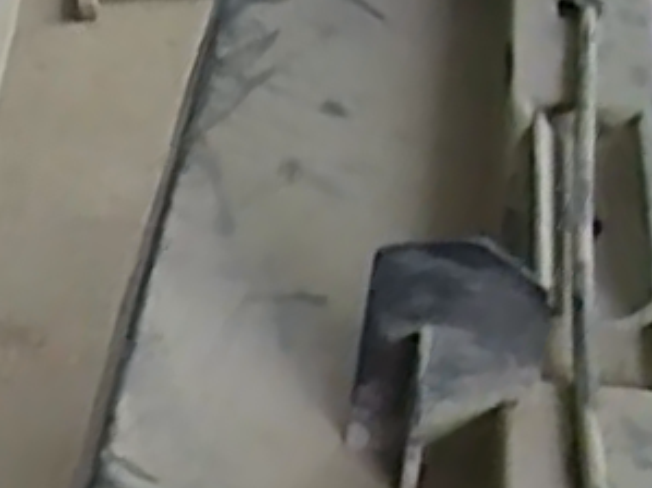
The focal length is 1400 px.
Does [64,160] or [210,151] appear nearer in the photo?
[210,151]

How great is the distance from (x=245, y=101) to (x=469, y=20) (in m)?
0.066

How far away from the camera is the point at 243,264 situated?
304mm

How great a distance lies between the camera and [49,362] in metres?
1.355

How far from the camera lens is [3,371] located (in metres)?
1.367

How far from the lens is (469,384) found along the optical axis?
0.255m

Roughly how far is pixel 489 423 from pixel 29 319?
3.855 feet

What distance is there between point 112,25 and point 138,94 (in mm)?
107

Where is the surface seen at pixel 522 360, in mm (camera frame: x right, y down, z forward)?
(35, 21, 249)

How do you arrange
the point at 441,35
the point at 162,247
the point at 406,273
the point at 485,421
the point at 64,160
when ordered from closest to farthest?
1. the point at 406,273
2. the point at 485,421
3. the point at 162,247
4. the point at 441,35
5. the point at 64,160

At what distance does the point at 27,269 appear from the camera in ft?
4.766

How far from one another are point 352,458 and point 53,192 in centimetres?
133.7

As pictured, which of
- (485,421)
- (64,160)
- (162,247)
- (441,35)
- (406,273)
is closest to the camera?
(406,273)

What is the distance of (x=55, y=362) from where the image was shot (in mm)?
1355

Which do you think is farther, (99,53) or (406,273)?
(99,53)

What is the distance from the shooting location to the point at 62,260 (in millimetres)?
1450

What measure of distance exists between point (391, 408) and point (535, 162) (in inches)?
2.85

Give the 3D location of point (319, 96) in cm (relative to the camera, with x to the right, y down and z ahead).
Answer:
(-0.2, -3.6, 34.2)

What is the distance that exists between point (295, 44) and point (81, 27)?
1.364 meters

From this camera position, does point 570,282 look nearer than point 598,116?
Yes

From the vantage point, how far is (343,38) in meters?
0.361

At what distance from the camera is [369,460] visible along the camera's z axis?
0.269 meters

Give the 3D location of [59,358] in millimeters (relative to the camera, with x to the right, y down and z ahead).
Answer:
(-251, 108, 1355)
